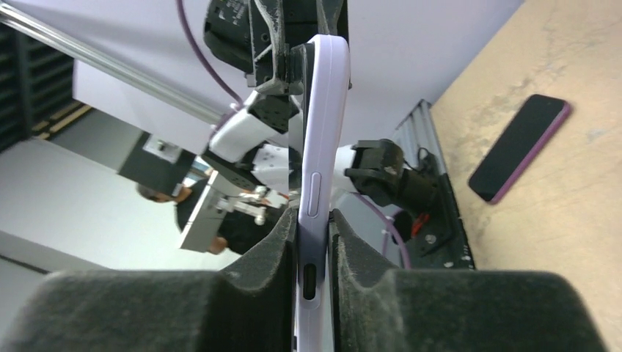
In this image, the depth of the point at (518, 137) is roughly 40cm.
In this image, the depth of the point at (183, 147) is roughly 113cm.
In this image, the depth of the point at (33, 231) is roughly 261cm.
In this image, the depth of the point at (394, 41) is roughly 64cm.
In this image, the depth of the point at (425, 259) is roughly 48cm.
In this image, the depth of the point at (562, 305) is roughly 3cm.
